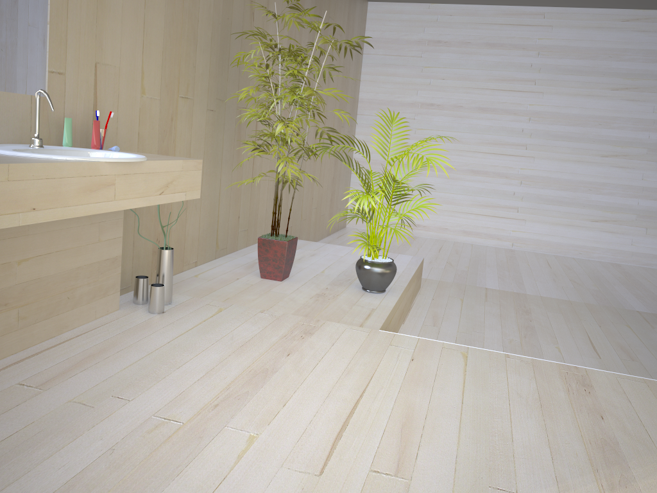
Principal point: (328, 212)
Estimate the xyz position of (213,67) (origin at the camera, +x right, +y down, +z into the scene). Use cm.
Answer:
(-74, -93, 367)

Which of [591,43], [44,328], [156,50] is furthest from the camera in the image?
[591,43]

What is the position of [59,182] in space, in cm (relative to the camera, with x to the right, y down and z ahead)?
(-82, -9, 173)

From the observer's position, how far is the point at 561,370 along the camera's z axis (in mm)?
2530

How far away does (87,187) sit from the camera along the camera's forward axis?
6.08ft

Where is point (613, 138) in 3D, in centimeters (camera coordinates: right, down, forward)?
(344, -90, 687)

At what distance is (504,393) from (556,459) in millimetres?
454

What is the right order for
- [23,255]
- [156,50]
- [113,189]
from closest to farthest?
[113,189]
[23,255]
[156,50]

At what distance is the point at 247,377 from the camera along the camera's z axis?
2.15 metres

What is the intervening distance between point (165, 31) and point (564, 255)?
19.0ft

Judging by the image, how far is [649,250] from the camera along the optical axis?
6.88 m

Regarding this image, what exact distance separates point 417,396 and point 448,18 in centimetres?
614

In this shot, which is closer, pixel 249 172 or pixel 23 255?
pixel 23 255

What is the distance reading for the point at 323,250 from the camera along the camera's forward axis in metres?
4.71

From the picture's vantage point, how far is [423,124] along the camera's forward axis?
7.46 metres

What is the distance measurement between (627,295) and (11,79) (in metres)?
5.24

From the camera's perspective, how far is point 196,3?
3365 mm

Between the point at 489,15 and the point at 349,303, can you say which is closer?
the point at 349,303

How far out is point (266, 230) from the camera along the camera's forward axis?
4945mm

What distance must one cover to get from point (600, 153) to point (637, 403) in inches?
210

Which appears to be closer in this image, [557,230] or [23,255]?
[23,255]

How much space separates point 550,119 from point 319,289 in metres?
4.81

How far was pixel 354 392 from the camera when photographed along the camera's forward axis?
2.11m
